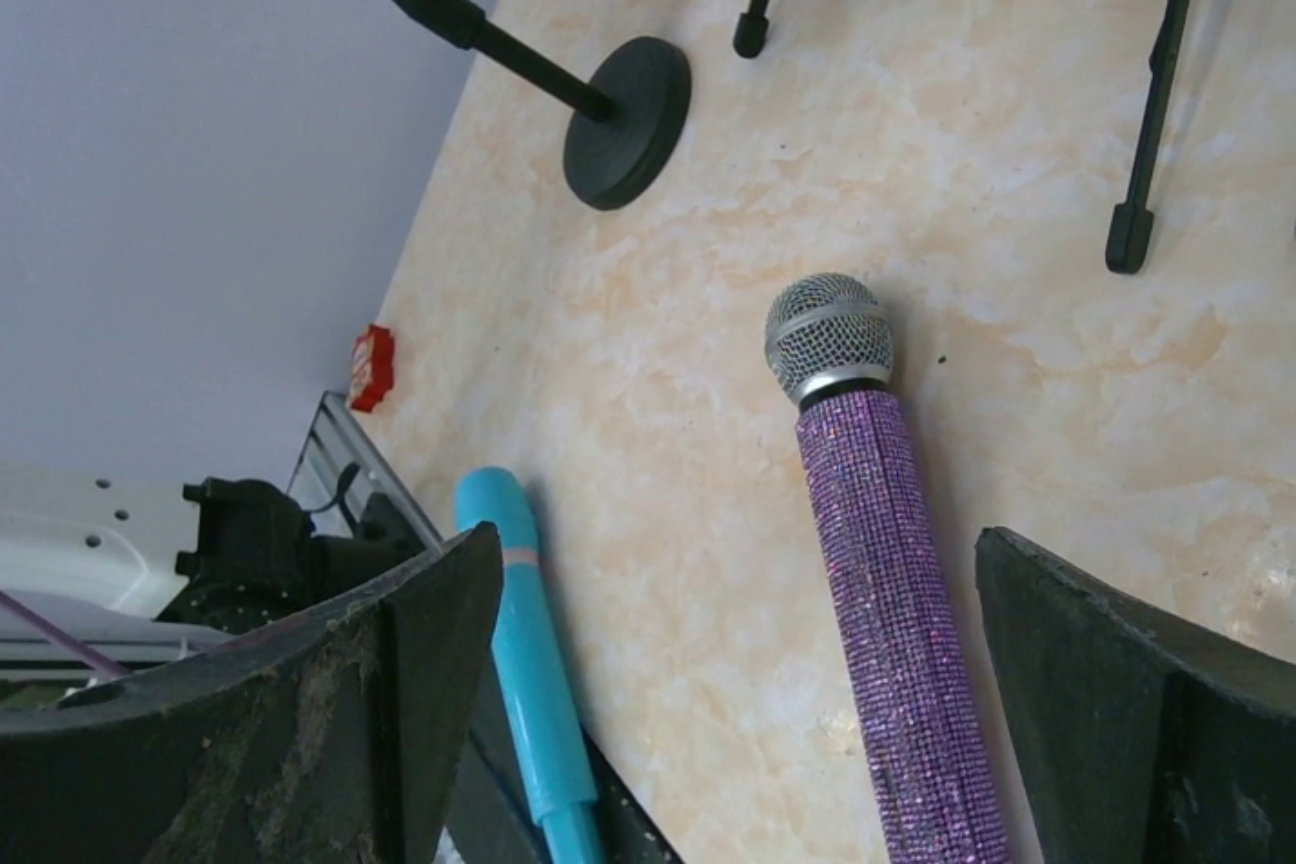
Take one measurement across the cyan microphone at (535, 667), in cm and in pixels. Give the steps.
True size ≈ 3.4 cm
Edges: (498, 677), (563, 660)
Size in the image = √((563 − 498)² + (677 − 660)²) = 67 px
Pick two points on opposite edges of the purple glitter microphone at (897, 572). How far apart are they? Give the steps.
True size ≈ 3.8 cm
Edges: (830, 588), (938, 563)
Size in the image = √((938 − 830)² + (588 − 563)²) = 111 px
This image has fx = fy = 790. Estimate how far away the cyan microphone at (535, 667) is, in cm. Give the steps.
Distance = focal length × true size ÷ size in the image = 790 × 3.4 ÷ 67 = 40.1 cm
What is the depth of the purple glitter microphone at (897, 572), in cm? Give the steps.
Distance = focal length × true size ÷ size in the image = 790 × 3.8 ÷ 111 = 27.0 cm
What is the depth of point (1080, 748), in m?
0.10
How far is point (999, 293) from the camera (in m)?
0.29
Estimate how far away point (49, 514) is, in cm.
40.0
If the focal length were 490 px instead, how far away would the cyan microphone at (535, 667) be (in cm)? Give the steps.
Distance = focal length × true size ÷ size in the image = 490 × 3.4 ÷ 67 = 24.9 cm
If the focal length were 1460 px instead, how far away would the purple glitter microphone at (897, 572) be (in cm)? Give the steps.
Distance = focal length × true size ÷ size in the image = 1460 × 3.8 ÷ 111 = 50.0 cm
